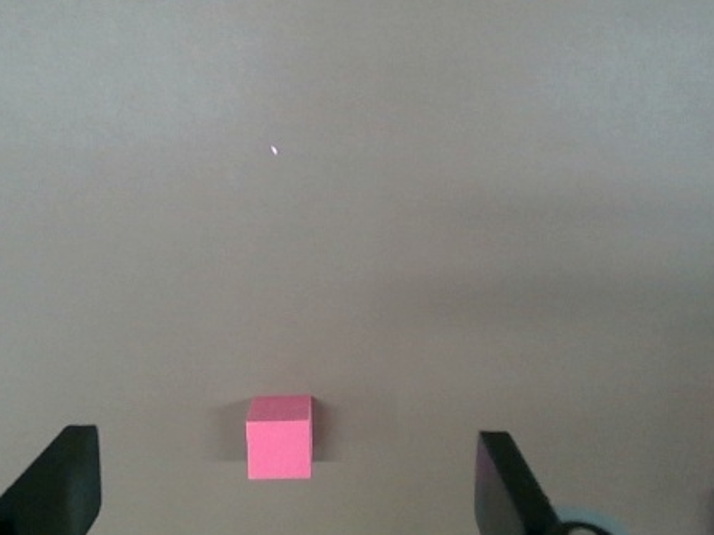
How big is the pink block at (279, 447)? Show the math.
Physical size ≈ 7.7 cm
Edges: (279, 397), (279, 478)
Size in the image = 478 − 397 = 81 px
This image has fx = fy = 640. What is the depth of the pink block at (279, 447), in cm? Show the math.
Distance from the camera = focal length × physical size / size in the image = 640 × 7.7 / 81 = 60.8 cm
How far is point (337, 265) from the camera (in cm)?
64.2
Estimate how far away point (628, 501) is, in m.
0.686
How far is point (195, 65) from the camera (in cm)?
61.1
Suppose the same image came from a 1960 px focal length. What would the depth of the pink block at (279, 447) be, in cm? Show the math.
Distance from the camera = focal length × physical size / size in the image = 1960 × 7.7 / 81 = 186.3 cm
